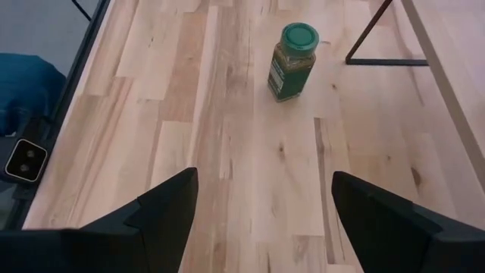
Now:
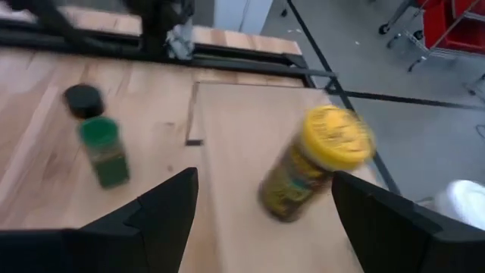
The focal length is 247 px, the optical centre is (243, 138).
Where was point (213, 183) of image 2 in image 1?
[450, 85]
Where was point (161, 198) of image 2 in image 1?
on the gripper
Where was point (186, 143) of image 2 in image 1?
[346, 62]
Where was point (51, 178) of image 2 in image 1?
[233, 89]
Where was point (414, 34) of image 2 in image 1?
out of view
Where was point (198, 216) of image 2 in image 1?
[368, 132]
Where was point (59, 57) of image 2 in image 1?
out of view
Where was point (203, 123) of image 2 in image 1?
[421, 24]
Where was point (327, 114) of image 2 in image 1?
out of view
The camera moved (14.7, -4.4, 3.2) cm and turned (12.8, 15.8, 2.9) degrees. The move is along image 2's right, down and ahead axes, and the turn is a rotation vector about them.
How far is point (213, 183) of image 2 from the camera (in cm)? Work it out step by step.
Match in image 1: (450, 85)
Lens distortion: small
Without the rotation = (450, 85) rotated by (-12.8, -15.8, -2.9) degrees = (350, 138)
Shift in x = 350 - 213 = 137 px
Pixels from centre = 350 - 243 = 107 px
Depth = (focal length × move right - pixels from centre × move ahead) / shift = (247 × 14.7 - 107 × 3.2) / 137 = (3630.9 - 342.4) / 137 = 3288.5 / 137 = 24.0 cm
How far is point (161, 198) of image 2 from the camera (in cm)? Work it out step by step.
Match in image 1: it moves with the camera, so can't triangulate
Depth ≈ 7.5 cm
